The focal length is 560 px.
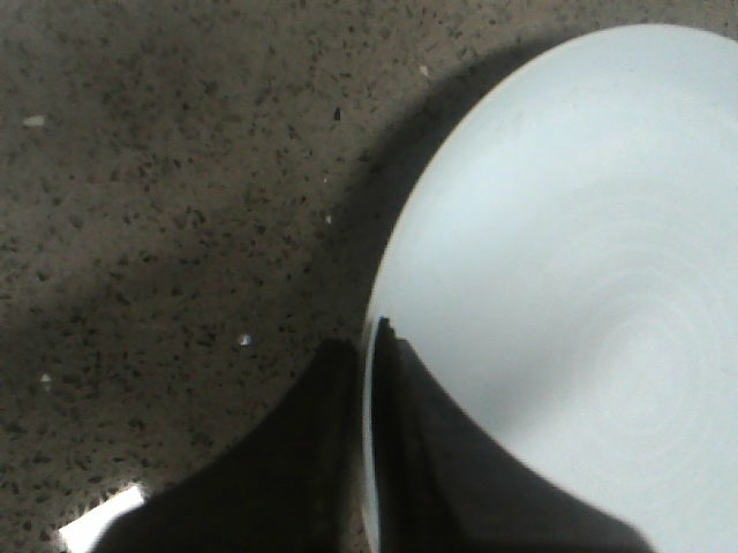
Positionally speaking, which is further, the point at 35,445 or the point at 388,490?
the point at 35,445

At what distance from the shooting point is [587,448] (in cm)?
16.9

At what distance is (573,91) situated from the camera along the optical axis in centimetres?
16.3

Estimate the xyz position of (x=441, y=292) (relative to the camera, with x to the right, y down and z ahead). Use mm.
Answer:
(19, 11, 154)

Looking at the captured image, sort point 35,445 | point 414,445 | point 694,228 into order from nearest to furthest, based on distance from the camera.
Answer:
point 414,445
point 35,445
point 694,228

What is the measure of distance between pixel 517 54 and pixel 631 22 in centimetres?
4.3

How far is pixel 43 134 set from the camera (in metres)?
0.138

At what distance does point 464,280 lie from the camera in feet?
0.516

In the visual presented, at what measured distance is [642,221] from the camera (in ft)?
0.577

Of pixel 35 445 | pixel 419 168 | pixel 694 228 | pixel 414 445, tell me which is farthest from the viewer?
pixel 694 228

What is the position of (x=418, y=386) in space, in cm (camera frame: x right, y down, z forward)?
(0.8, 2.4, 9.8)

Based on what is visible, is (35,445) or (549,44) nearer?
(35,445)

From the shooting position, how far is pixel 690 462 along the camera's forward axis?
0.178 m

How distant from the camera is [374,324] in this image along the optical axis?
146 millimetres

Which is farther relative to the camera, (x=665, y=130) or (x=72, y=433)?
(x=665, y=130)

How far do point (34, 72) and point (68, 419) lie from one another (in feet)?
0.276

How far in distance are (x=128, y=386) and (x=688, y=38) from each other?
18.4 cm

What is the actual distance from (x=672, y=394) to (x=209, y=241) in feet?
0.483

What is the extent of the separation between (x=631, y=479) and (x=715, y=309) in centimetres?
6.0

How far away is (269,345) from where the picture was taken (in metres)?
0.147

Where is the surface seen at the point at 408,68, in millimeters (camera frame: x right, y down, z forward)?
(11, -52, 162)

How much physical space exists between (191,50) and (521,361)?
0.407ft

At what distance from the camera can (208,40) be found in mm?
149
